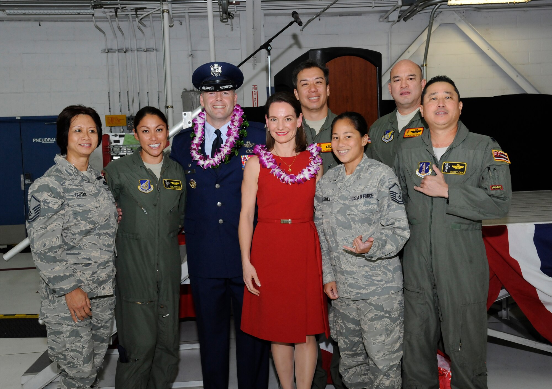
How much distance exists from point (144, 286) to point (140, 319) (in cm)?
20

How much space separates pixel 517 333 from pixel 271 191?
281 centimetres

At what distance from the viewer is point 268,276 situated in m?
2.16

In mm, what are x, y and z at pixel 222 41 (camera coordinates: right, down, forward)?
(-951, -2720, 7273)

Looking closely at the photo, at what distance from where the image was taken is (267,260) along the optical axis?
216 cm

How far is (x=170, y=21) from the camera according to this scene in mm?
7004

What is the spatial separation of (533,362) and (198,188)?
285 centimetres

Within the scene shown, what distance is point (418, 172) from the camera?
225 cm

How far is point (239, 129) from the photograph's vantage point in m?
2.41

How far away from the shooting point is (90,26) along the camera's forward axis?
23.7ft

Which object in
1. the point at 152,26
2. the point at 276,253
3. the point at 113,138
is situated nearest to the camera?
the point at 276,253

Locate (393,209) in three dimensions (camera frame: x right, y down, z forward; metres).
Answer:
(0.60, 0.07, 2.07)

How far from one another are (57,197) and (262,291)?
1.15 m

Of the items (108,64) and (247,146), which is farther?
(108,64)

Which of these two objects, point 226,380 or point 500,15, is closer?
point 226,380

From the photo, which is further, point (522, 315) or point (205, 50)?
point (205, 50)

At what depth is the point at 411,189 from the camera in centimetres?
228

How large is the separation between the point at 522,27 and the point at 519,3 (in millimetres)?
429

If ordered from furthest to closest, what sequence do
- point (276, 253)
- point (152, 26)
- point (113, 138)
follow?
1. point (152, 26)
2. point (113, 138)
3. point (276, 253)

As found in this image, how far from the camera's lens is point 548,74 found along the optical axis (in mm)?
7395

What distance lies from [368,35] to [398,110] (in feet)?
16.5

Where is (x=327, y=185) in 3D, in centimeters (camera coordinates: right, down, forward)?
(28, -5, 222)

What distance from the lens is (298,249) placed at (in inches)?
85.1
